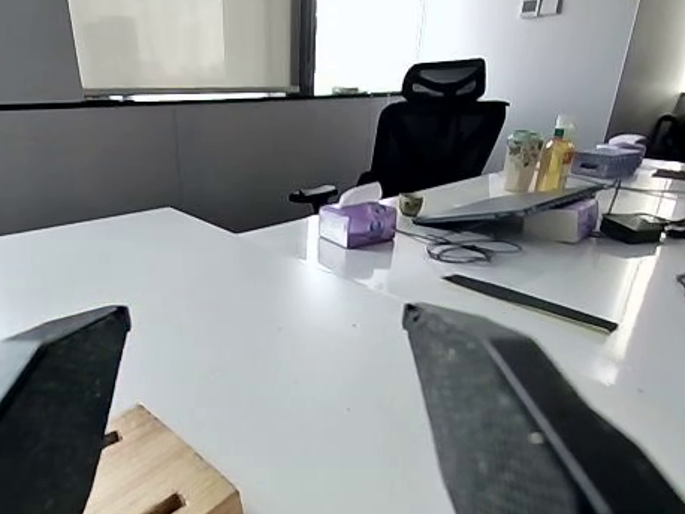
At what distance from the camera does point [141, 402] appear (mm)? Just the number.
390

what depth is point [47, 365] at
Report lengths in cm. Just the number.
6.6

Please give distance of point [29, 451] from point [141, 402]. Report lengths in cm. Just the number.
37.3

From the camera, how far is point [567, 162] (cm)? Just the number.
117.4

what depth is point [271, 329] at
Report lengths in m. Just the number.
0.531

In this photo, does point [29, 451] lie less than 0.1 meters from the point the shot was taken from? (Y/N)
Y.

